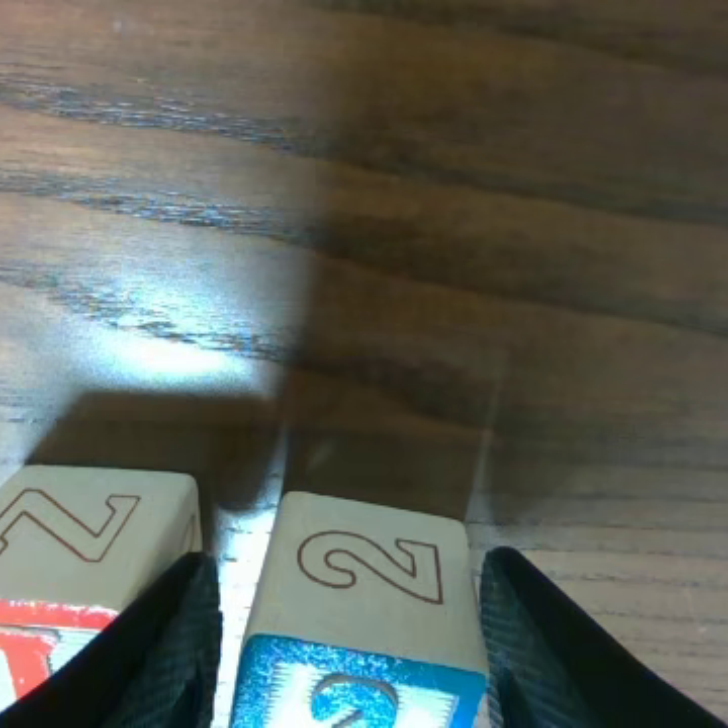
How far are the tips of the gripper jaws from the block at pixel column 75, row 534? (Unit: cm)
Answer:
3.8 centimeters
